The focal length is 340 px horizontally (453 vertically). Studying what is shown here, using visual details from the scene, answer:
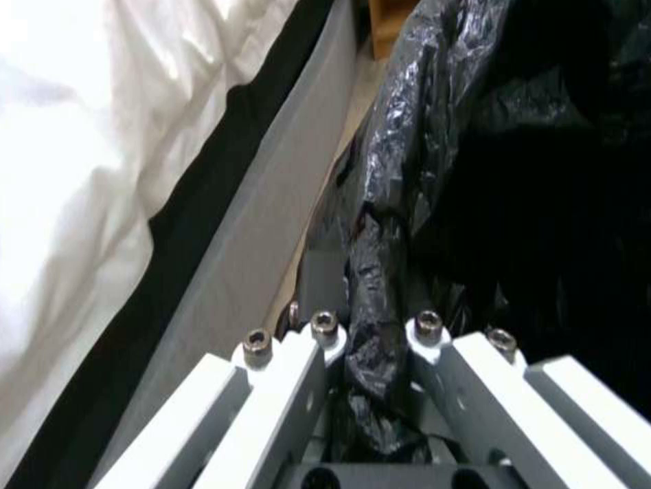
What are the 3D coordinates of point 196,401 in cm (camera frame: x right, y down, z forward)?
(-2.9, 2.6, 7.4)

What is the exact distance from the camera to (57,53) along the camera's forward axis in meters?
0.25

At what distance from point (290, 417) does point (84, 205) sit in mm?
262

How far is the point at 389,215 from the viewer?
0.11 metres

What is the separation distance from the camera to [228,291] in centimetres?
53.0

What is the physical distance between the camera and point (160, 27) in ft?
1.12

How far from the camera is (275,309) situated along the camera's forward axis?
25.92 inches

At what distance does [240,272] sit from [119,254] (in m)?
0.26

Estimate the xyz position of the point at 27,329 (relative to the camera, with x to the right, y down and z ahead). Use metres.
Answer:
(-0.202, 0.043, 0.224)

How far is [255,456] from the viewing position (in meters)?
0.06

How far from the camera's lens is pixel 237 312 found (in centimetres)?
55.4

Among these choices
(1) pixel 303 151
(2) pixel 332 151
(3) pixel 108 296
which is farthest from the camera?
(2) pixel 332 151

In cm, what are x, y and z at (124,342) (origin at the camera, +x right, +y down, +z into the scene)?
(-22.4, 8.2, 37.2)

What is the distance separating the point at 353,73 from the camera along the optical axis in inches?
44.37

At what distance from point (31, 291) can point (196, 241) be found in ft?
0.84

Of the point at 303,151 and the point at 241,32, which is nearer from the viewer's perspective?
the point at 241,32

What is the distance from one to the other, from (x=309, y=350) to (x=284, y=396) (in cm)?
1.3

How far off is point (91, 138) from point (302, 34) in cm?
64.9

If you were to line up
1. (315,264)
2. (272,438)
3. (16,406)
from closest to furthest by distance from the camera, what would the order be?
(272,438)
(315,264)
(16,406)

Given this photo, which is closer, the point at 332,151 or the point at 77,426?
the point at 77,426

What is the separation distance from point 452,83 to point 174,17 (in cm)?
34.1

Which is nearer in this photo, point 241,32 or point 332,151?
point 241,32

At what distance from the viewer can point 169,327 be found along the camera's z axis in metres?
0.43
